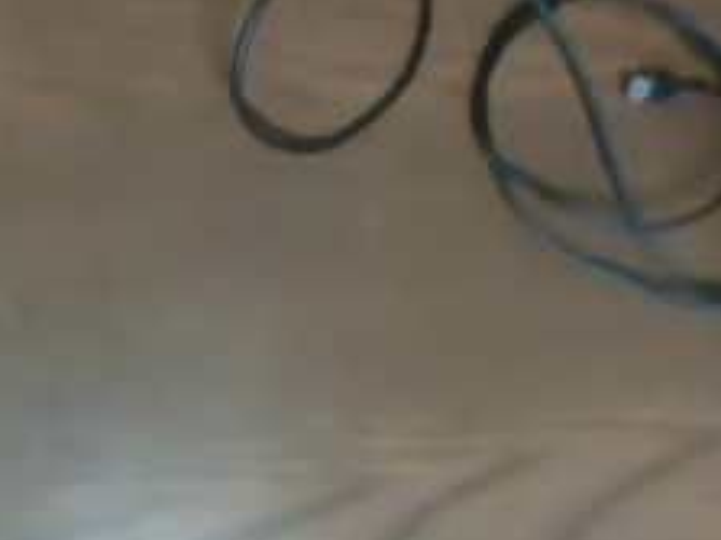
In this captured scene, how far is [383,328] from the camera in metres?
0.515

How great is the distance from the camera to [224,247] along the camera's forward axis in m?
0.494

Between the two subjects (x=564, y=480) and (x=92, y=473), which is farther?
(x=564, y=480)

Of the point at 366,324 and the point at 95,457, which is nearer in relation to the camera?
the point at 95,457

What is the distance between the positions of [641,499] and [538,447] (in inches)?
2.58

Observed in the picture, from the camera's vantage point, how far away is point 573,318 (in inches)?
21.58

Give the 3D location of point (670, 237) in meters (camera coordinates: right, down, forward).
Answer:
(0.167, -0.017, 0.571)

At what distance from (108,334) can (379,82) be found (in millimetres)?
182

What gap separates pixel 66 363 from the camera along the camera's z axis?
0.467 meters

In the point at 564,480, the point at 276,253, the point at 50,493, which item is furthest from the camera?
the point at 564,480

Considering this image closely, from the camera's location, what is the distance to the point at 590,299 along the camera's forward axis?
552 millimetres

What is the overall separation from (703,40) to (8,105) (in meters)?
0.374

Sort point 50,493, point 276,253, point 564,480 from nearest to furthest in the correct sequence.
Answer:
point 50,493 → point 276,253 → point 564,480

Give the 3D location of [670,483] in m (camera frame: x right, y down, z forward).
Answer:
(0.163, 0.112, 0.556)

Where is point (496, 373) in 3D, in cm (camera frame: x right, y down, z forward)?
(6.8, 5.2, 53.1)

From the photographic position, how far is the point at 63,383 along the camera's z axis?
46.6 cm

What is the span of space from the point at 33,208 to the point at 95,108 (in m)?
0.054

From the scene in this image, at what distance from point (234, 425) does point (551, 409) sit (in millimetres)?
164

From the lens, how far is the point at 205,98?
499mm

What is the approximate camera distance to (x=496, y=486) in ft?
1.723

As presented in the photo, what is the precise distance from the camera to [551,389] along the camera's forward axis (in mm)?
540

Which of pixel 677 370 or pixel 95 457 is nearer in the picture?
pixel 95 457

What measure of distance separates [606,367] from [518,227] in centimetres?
8.6
